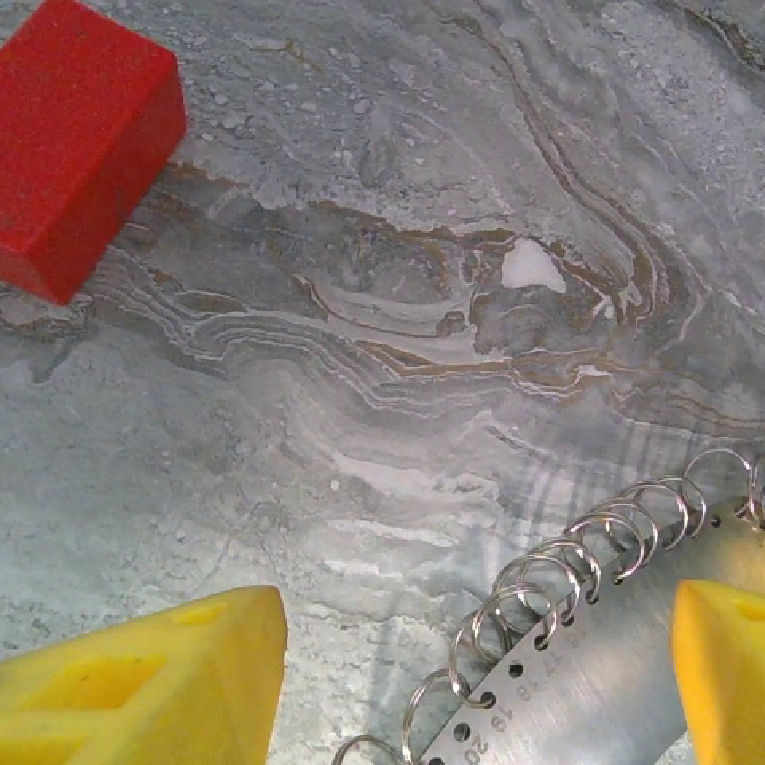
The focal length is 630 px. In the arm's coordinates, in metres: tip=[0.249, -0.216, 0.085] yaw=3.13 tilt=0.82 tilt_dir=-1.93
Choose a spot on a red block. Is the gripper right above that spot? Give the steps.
Red block: at (64, 131)
Where the gripper would land: (378, 604)
Offset right in the image: about -0.079 m
Offset up in the image: about 0.096 m
Image right, in the arm's axes = (cos(yaw), sin(yaw)) = (cos(3.13), sin(3.13)) = (-1.000, 0.012)
Image up, in the arm's axes = (-sin(yaw), cos(yaw)) = (-0.012, -1.000)
Move = offset right * image right + offset up * image up = -0.079 * (-1.000, 0.012) + 0.096 * (-0.012, -1.000) = (0.078, -0.097) m
Target = tip + move = (0.249, -0.216) + (0.078, -0.097) = (0.327, -0.313) m
Distance to move = sqrt(0.078^2 + (-0.097)^2) = 0.124 m
Lined up (within 0.02 m)? 0.124 >= 0.02, so no
